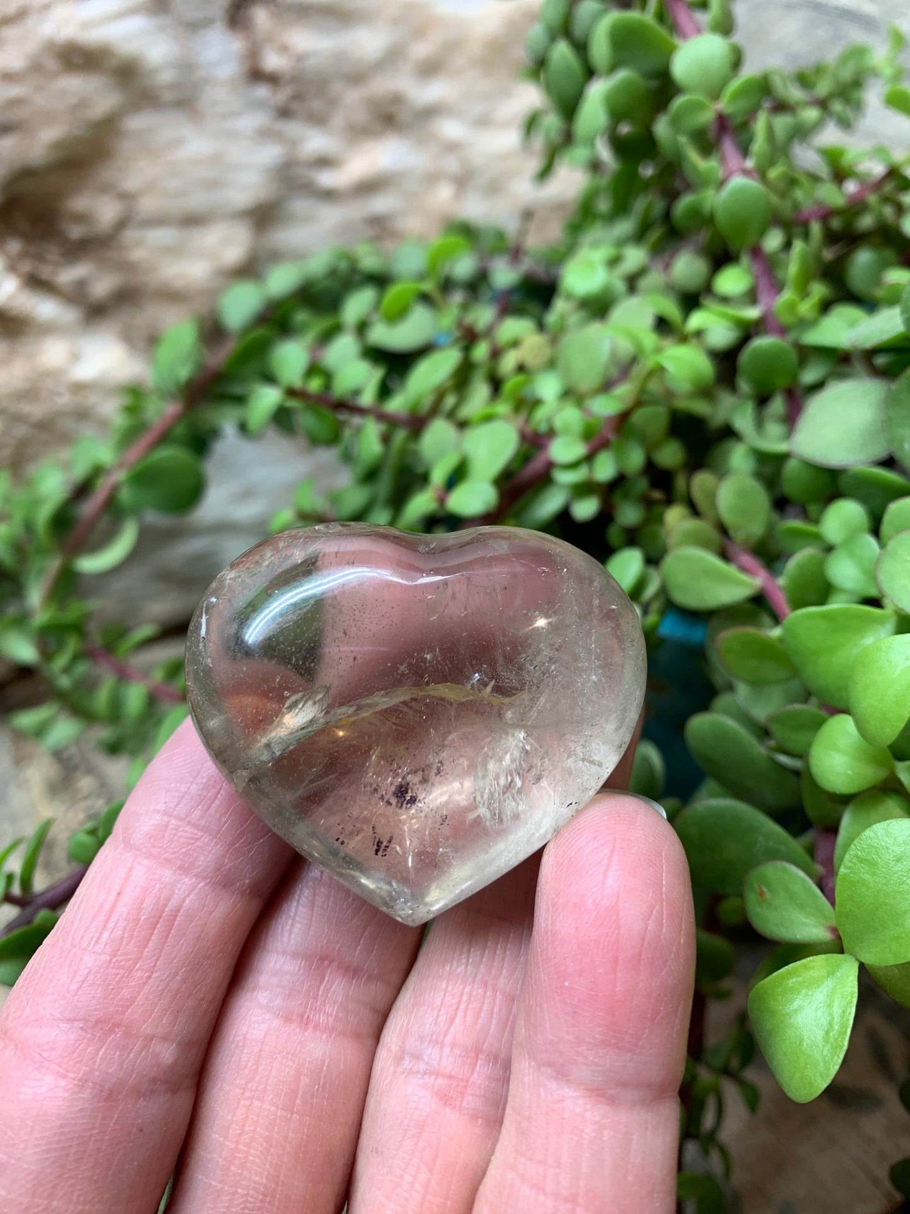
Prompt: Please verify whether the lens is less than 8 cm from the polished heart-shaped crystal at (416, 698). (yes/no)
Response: No.

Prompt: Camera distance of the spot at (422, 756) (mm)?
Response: Looks like 123 mm.

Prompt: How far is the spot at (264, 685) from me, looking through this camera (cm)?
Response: About 11.9 cm.

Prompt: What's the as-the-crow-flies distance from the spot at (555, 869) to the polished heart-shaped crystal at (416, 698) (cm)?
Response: Estimated: 2.4 cm.

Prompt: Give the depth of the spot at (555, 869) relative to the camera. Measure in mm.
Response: Roughly 118 mm.

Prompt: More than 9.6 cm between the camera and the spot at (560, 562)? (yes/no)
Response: Yes.

